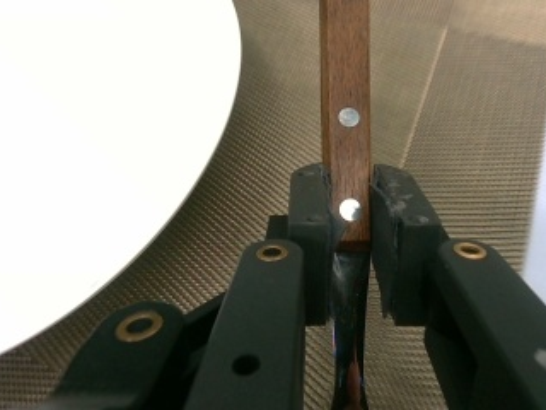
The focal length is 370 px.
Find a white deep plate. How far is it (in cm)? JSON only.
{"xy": [99, 79], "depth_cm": 17.8}
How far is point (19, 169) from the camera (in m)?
0.163
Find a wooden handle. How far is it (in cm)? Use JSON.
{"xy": [342, 135], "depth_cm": 9.5}
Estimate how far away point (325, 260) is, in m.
0.079
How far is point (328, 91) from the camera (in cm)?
9.7
